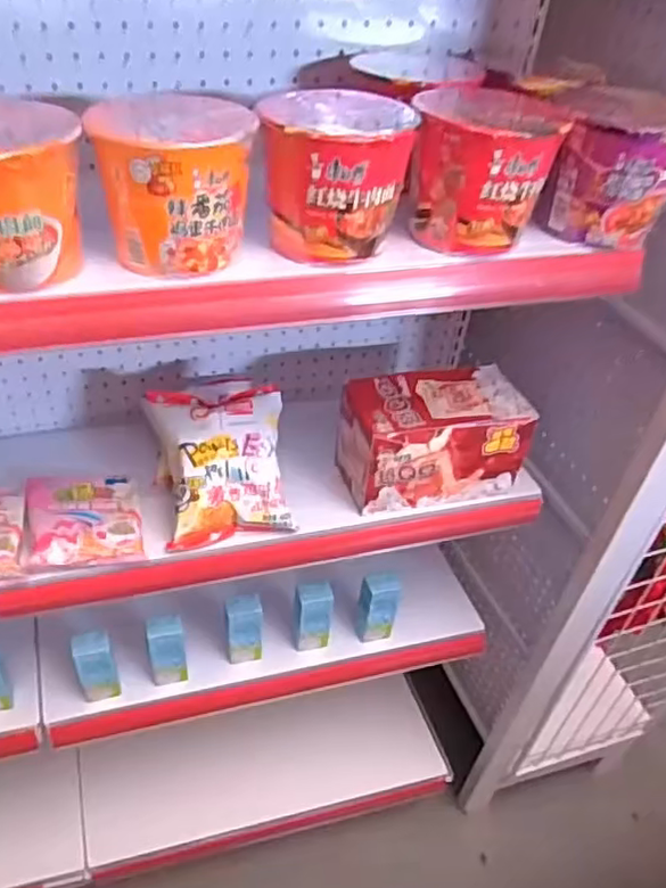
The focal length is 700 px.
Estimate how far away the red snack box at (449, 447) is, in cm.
86.6
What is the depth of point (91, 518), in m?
0.806
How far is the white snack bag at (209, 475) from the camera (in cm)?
81.0
